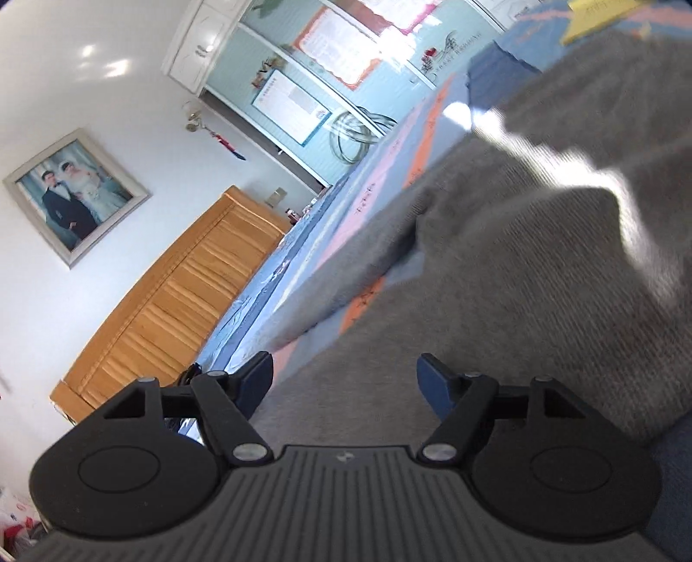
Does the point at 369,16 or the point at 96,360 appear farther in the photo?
the point at 369,16

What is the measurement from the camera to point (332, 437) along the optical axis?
189mm

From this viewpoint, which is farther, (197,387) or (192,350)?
(192,350)

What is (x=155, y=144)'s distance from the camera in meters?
2.010

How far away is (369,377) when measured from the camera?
7.87 inches

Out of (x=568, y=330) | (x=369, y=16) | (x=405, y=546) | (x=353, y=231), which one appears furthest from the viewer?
(x=369, y=16)

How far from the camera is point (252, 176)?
2493 millimetres

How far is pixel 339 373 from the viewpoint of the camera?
231 millimetres

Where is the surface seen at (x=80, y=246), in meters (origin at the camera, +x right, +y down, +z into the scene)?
(-1.565, -0.208, 1.401)

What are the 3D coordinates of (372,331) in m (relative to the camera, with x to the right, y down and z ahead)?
(0.017, 0.034, 0.223)

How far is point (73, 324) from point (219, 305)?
0.872 metres

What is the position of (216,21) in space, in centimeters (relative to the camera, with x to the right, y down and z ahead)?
(-112.4, -222.8, 190.9)

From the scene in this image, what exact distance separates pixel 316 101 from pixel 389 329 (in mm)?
2598

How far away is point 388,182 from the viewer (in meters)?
0.642

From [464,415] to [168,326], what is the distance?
1.678m

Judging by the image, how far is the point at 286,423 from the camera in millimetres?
252

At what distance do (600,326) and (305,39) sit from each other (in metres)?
2.695

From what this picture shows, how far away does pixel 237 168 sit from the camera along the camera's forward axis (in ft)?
7.926

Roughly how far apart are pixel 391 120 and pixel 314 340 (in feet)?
7.762

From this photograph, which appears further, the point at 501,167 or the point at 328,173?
the point at 328,173

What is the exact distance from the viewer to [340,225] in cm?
76.0

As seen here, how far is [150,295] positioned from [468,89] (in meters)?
1.660

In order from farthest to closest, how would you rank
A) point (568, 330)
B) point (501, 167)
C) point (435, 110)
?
point (435, 110)
point (501, 167)
point (568, 330)
